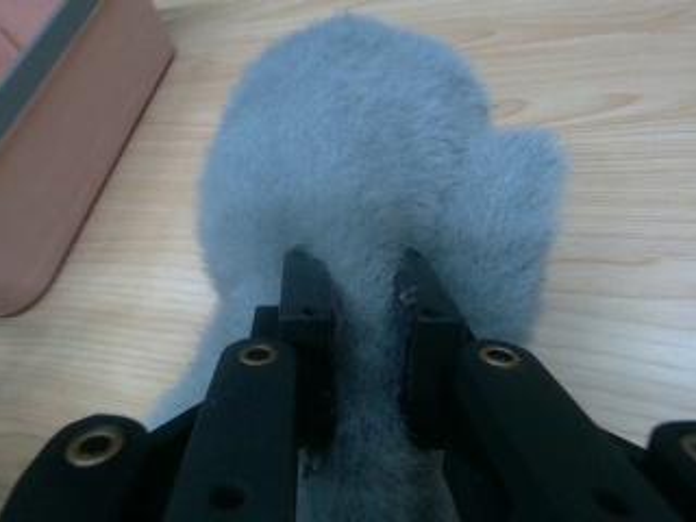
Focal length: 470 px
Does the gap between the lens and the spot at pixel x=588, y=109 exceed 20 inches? no
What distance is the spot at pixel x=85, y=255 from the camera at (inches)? 10.4 inches
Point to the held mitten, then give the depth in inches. x=381, y=183, 4.1 inches
